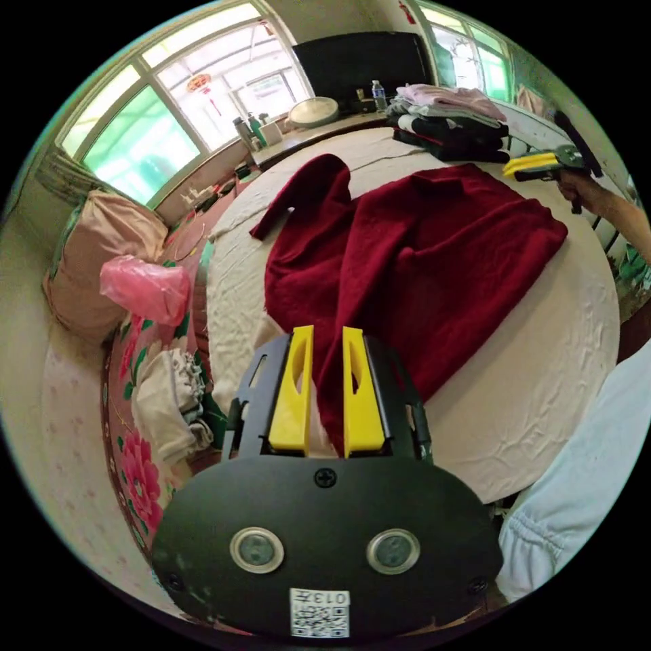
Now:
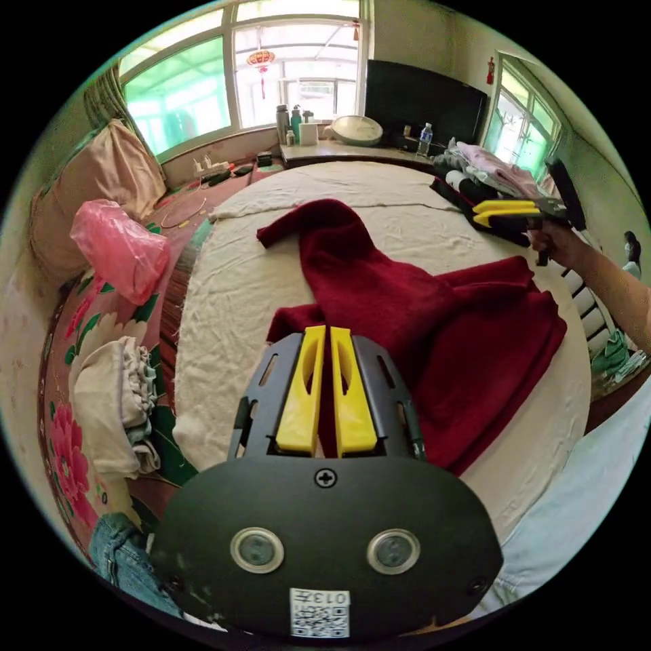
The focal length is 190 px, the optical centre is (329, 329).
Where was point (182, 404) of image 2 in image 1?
[216, 373]
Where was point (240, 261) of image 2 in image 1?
[239, 262]
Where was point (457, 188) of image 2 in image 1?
[412, 130]
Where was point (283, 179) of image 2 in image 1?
[260, 183]
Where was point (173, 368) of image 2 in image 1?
[207, 352]
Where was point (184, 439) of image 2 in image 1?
[221, 396]
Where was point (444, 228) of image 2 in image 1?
[408, 171]
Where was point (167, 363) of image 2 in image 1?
[203, 351]
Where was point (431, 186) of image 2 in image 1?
[393, 137]
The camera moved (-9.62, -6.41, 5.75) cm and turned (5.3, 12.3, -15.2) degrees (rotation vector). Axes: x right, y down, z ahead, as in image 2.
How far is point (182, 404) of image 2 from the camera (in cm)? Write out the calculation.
Same point in image 1: (216, 373)
Lens distortion: too large to triangulate
Depth by eye ≈ 21.9 cm
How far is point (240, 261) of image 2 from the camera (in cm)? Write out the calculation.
Same point in image 1: (239, 262)
Lens distortion: too large to triangulate
Depth by eye ≈ 36.2 cm
